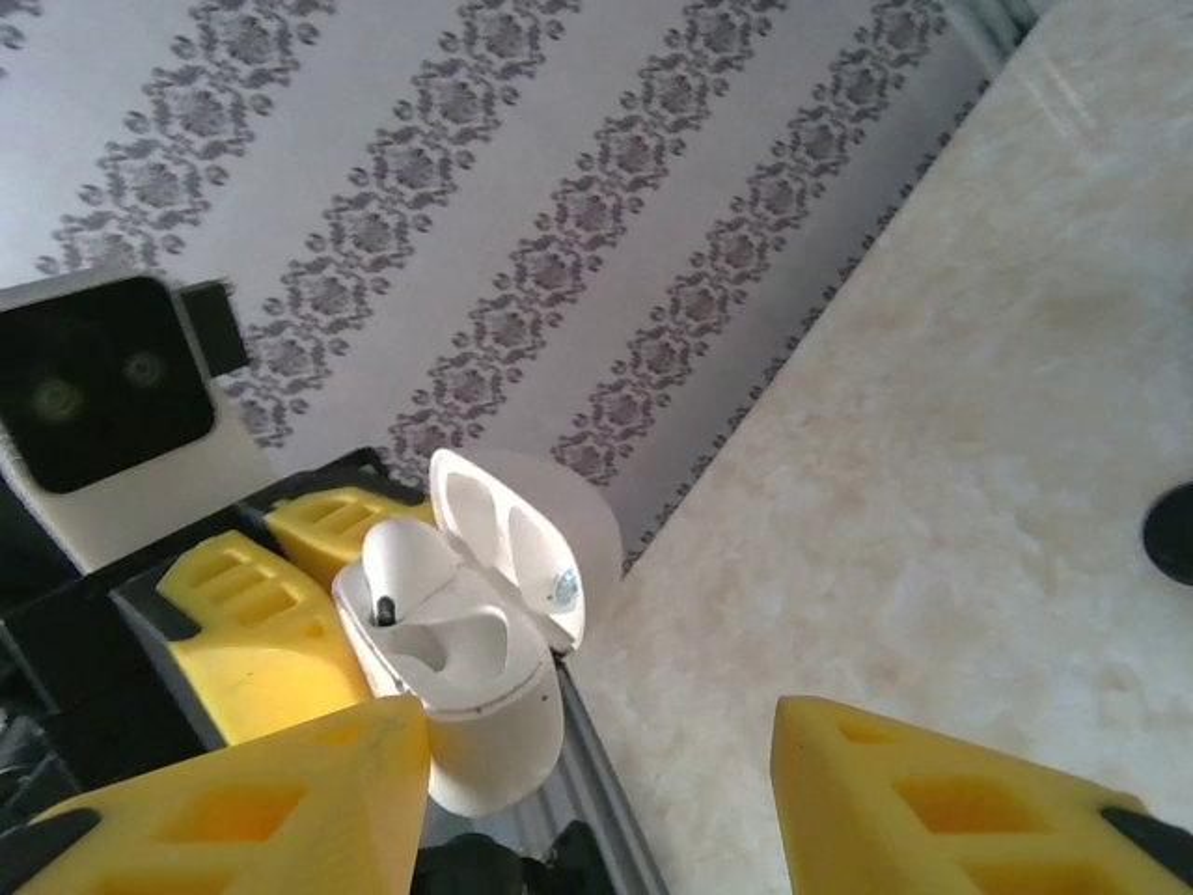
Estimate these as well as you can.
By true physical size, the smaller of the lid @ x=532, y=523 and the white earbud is the white earbud.
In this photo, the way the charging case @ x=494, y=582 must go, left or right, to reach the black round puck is right.
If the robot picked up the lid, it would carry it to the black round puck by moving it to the right in the frame.
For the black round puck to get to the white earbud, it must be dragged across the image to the left.
